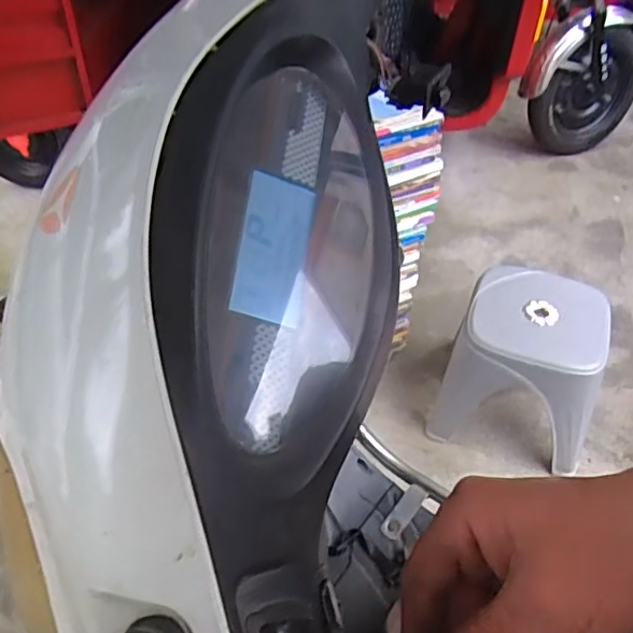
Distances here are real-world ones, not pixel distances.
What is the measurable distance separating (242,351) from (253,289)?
0.034 m

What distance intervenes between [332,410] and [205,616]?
0.362ft

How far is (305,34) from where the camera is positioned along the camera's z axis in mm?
350

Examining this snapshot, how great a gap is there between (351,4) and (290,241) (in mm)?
179

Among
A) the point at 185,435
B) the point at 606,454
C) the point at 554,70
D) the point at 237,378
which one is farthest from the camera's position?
the point at 554,70

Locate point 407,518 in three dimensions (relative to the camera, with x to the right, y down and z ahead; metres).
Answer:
(0.134, 0.297, 0.920)

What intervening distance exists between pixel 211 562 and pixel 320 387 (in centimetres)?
10.3

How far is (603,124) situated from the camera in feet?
6.555

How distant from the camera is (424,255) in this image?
1.683 meters

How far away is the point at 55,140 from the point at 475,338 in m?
1.268

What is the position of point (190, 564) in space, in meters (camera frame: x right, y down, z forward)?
(-0.048, 0.095, 0.239)

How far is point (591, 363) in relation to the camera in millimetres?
1125

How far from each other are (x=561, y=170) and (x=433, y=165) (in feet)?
3.112

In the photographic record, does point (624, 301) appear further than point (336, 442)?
Yes

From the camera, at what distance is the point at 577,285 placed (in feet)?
4.080

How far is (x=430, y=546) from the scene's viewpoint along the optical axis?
0.268m

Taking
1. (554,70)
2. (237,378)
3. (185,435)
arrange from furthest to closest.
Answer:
(554,70)
(237,378)
(185,435)

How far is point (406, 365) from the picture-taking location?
1.451 metres

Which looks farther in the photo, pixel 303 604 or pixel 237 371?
pixel 237 371

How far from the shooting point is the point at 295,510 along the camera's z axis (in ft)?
0.902

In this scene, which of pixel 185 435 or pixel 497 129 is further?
pixel 497 129

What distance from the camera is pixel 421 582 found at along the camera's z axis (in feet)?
0.868

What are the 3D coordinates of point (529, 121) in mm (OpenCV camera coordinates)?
(727, -669, 2143)
